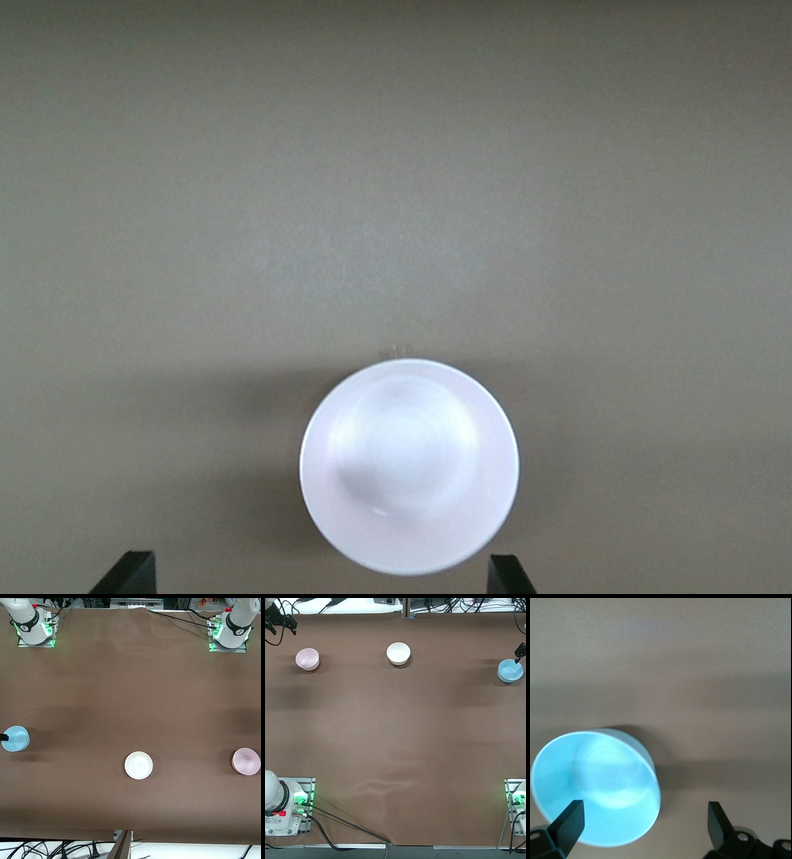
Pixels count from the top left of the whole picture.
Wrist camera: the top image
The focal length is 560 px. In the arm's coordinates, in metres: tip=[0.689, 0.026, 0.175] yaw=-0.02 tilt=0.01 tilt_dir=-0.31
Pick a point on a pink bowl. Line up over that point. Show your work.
Pink bowl: pixel (410, 464)
Spot straight below the gripper: (338, 428)
Gap right in the picture ≈ 0.043 m
Gap up in the picture ≈ -0.024 m
Picture right, in the arm's axes = (cos(yaw), sin(yaw)) = (cos(-0.02), sin(-0.02)) = (1.000, -0.020)
Picture up, in the arm's axes = (-sin(yaw), cos(yaw)) = (0.020, 1.000)
Move = gap right × picture right + gap up × picture up = 0.043 × (1.000, -0.020) + (-0.024) × (0.020, 1.000) = (0.043, -0.025) m
Goal = tip + move = (0.689, 0.026) + (0.043, -0.025) = (0.732, 0.001) m
Length of the move = √(0.043² + (-0.025)²) = 0.050 m
Lined up to begin with (within 0.02 m)? 0.050 ≥ 0.02, so no
